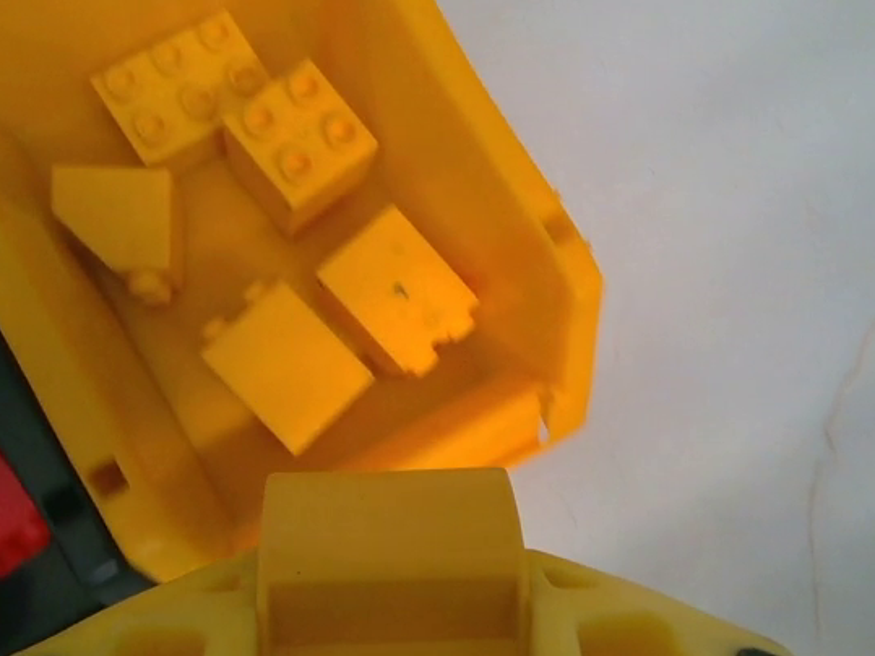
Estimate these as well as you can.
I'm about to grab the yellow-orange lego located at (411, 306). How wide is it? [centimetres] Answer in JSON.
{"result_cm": 3.9}

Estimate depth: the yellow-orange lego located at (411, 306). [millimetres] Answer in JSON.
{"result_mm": 187}

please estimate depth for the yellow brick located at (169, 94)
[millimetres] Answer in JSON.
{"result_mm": 191}

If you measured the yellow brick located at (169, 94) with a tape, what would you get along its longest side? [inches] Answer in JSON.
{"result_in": 1.8}

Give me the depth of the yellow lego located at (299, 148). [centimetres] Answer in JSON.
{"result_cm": 17.7}

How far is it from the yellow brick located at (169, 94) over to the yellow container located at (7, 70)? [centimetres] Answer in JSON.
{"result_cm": 4.3}

